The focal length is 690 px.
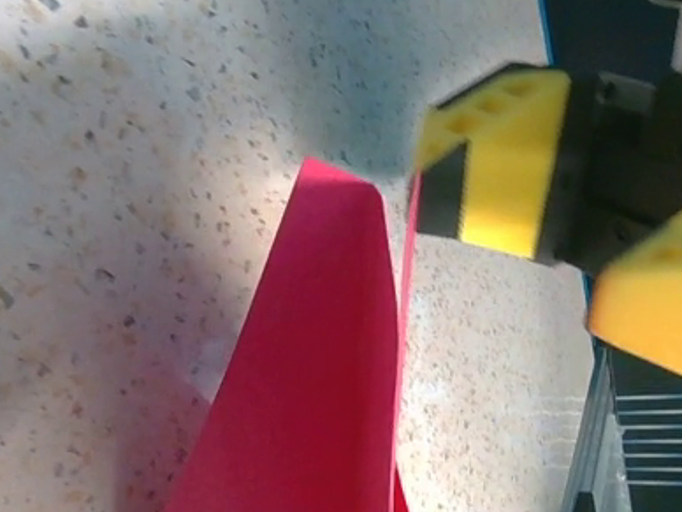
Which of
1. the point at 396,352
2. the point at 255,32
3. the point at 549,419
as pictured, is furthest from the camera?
the point at 549,419

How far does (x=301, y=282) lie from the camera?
155 millimetres

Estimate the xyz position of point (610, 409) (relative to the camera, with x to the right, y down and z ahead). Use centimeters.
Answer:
(28.2, 16.0, 69.0)

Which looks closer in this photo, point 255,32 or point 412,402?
point 255,32

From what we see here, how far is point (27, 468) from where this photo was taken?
4.58 inches

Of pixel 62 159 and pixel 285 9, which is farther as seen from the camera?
pixel 285 9

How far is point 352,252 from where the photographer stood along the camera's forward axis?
0.527ft

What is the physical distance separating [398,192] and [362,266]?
0.369 ft

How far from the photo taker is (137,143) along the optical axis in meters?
0.149

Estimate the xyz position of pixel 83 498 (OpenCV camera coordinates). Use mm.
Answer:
(-47, 45, 125)

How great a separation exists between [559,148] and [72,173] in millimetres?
137

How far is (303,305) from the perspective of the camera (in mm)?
151

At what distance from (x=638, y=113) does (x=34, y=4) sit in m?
0.168

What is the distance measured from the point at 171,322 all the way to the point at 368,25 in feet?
0.503

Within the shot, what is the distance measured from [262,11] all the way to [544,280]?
0.333 meters

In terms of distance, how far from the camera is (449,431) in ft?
0.942

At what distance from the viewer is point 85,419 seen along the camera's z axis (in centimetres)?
12.8

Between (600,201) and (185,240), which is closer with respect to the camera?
(185,240)

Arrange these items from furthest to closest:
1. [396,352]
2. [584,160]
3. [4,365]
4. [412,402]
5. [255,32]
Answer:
[412,402], [584,160], [255,32], [396,352], [4,365]

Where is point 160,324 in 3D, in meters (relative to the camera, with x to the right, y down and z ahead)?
(-0.038, 0.015, 0.148)

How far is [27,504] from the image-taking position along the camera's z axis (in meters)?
0.115

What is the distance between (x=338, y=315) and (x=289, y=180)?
62mm

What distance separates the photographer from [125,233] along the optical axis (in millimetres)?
142
